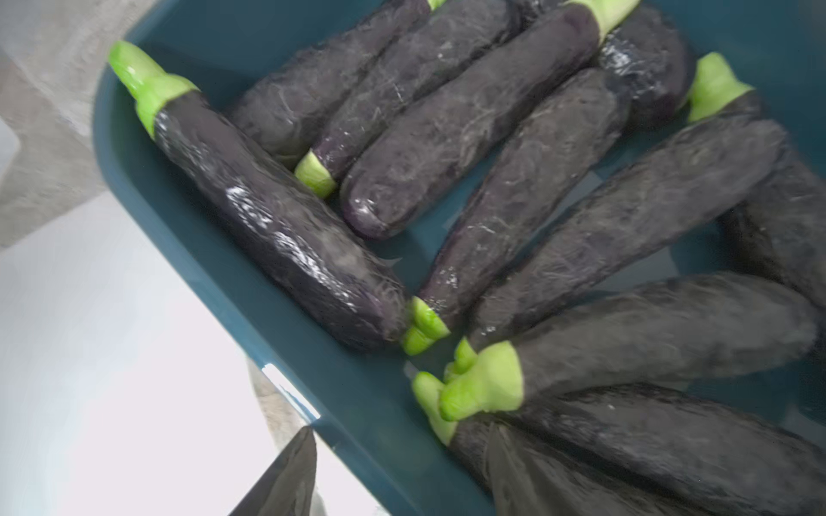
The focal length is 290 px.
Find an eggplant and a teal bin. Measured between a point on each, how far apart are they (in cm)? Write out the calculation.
Eggplant: pixel (291, 233), depth ≈ 11.0 cm
Teal bin: pixel (219, 41), depth ≈ 13.4 cm
Offset across the image ≈ 9.6 cm
Depth offset = 13.4 − 11.0 = 2.4 cm
Straight-line distance = √(offset across the image² + depth offset²) = √(9.6² + 2.4²) = 9.9 cm
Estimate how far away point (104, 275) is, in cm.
18.3
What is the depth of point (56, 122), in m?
0.208
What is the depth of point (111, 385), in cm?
17.1
